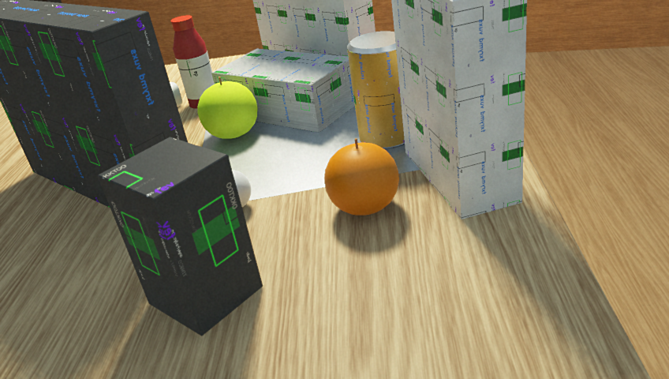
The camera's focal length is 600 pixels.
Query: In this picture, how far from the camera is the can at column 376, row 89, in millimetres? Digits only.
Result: 655
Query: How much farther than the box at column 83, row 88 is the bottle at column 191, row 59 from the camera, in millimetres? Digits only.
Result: 286
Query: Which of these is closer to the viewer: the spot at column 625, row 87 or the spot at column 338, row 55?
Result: spot at column 338, row 55
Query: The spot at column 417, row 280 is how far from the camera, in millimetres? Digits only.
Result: 494
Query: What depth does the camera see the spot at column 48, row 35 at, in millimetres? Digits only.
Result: 559
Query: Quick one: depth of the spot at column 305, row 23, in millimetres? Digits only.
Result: 845
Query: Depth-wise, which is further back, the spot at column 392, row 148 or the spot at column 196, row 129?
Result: spot at column 196, row 129
